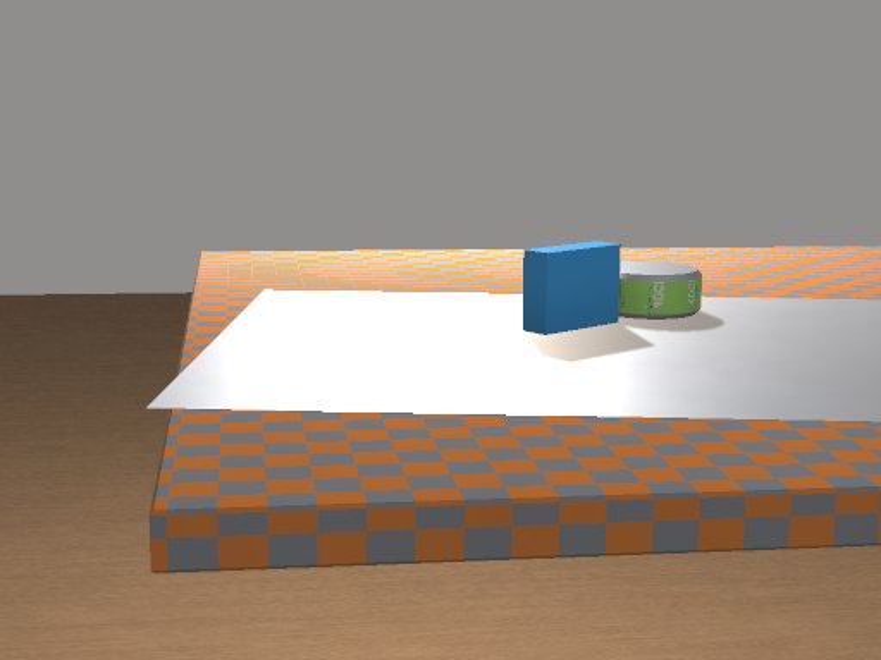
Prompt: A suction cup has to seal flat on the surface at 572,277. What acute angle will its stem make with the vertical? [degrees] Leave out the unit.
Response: 90

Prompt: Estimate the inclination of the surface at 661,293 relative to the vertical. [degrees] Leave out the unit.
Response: 0

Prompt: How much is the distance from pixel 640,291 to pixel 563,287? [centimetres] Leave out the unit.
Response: 9

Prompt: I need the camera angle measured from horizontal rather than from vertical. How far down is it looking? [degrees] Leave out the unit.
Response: 11

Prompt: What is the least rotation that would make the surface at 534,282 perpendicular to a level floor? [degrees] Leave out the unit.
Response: 0

